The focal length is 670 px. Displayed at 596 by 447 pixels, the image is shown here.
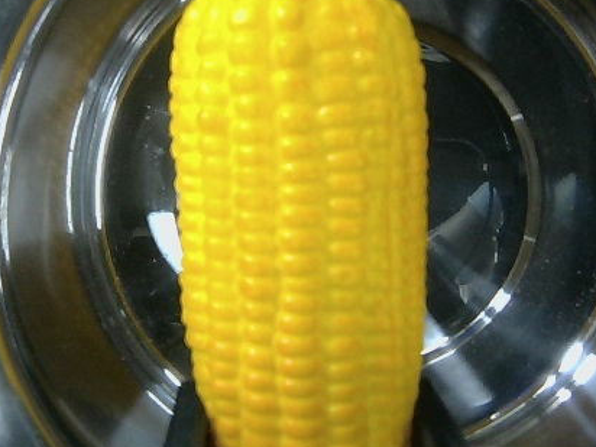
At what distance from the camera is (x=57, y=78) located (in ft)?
0.605

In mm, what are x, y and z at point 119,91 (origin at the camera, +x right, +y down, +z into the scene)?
(-60, -44, 220)

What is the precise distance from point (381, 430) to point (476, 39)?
15.7cm

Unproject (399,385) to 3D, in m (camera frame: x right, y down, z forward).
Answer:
(0.020, 0.031, 0.135)

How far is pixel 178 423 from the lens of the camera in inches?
5.33

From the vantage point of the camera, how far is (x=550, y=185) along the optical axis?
24.8cm

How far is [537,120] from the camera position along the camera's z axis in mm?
245

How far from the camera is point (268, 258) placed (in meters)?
0.123

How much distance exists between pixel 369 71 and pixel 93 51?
4.34 inches

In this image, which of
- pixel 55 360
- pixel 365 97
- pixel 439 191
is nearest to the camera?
pixel 365 97

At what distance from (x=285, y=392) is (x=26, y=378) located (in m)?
0.082

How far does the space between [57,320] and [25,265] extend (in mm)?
21

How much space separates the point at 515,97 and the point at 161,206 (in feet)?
0.441

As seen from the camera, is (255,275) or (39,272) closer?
(255,275)

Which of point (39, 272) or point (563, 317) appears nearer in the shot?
point (39, 272)

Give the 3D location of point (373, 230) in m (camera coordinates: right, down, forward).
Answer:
(0.014, 0.001, 0.125)

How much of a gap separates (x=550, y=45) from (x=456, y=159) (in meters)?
0.052

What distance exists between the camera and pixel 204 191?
125 millimetres

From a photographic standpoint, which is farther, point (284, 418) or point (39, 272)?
point (39, 272)

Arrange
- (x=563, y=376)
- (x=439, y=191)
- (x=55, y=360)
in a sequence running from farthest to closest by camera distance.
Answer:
(x=439, y=191), (x=563, y=376), (x=55, y=360)

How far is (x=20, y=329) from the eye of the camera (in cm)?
17.8

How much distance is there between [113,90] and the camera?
0.715 feet

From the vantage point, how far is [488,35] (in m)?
0.238
